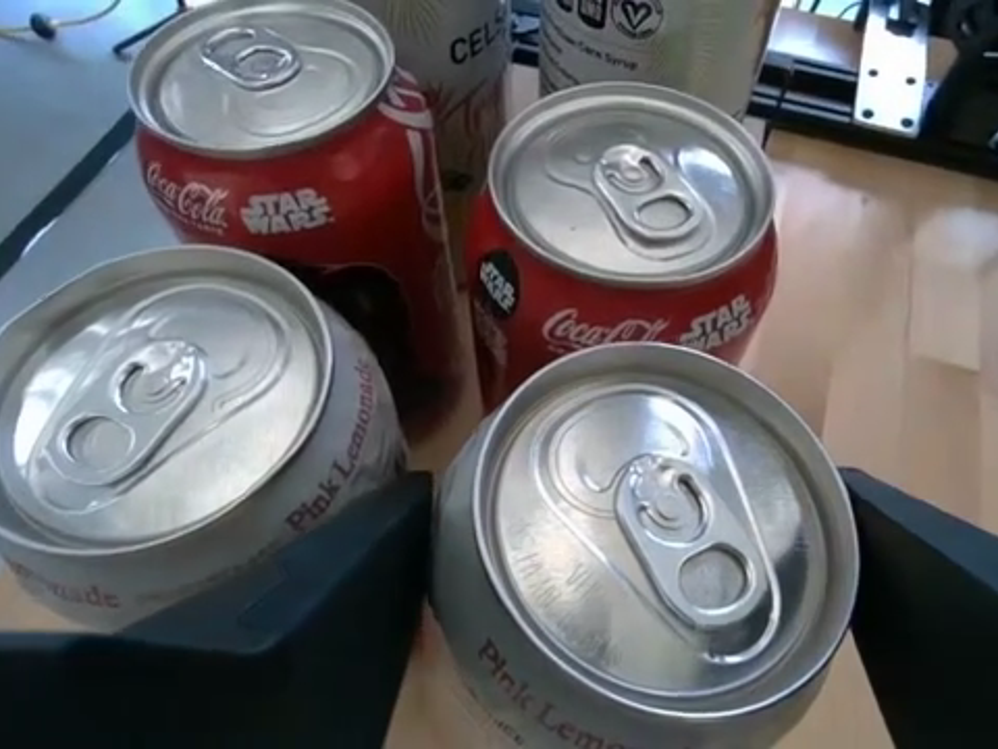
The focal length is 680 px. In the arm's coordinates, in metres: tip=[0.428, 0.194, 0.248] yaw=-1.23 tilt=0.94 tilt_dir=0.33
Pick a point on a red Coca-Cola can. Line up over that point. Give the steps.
Red Coca-Cola can: at (620, 242)
Going straight down, the gripper lands at: (612, 499)
Gap right in the picture ≈ 0.002 m
Gap up in the picture ≈ 0.038 m
Picture right, in the arm's axes = (cos(yaw), sin(yaw)) = (cos(-1.23), sin(-1.23)) = (0.334, -0.942)
Picture up, in the arm's axes = (-sin(yaw), cos(yaw)) = (0.942, 0.334)
Move = gap right * picture right + gap up * picture up = 0.002 * (0.334, -0.942) + 0.038 * (0.942, 0.334) = (0.036, 0.011) m
New position = tip + move = (0.428, 0.194) + (0.036, 0.011) = (0.464, 0.205) m
Length of the move = sqrt(0.036^2 + 0.011^2) = 0.038 m
Lined up before moving (within 0.02 m)? 0.038 >= 0.02, so no
